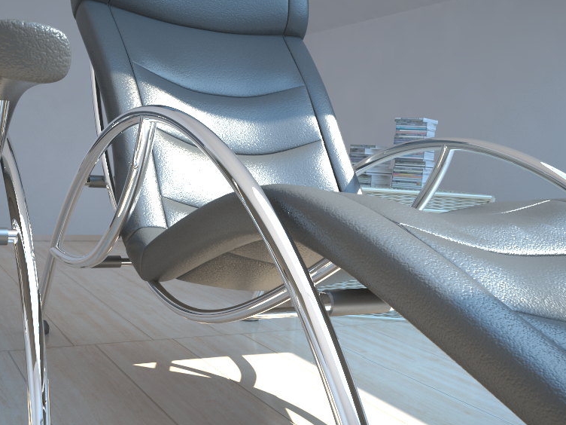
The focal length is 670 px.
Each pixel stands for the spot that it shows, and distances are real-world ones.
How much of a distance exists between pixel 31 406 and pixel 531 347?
757 millimetres

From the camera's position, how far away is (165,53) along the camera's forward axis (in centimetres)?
181

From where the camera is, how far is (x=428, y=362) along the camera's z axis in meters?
2.07

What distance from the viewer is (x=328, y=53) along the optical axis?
180 inches

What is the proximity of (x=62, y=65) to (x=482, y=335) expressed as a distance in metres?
0.46

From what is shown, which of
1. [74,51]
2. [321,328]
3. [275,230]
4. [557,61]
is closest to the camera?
[321,328]

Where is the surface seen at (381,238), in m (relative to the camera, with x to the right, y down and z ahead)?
(0.11, 0.03, 0.75)

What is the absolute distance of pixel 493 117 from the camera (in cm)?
336

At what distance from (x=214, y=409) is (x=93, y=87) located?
2.91 ft

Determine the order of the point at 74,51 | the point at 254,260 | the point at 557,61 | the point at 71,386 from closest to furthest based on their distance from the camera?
the point at 254,260
the point at 71,386
the point at 557,61
the point at 74,51

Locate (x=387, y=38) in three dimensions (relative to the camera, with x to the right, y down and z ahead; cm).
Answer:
(62, -104, 406)

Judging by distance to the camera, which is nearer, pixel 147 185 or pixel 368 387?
pixel 147 185

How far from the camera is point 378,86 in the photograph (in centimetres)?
412

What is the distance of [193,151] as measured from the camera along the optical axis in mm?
1663

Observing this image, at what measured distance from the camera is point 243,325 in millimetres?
2353

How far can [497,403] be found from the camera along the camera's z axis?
175cm

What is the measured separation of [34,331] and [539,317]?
759mm

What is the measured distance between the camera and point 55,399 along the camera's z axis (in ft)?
4.97

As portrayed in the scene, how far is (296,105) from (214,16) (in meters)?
0.37

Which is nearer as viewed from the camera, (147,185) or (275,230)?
(275,230)

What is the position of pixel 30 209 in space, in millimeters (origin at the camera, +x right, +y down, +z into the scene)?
(-1556, -21, 4047)

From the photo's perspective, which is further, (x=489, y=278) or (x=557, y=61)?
(x=557, y=61)

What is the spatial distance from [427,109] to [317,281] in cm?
306
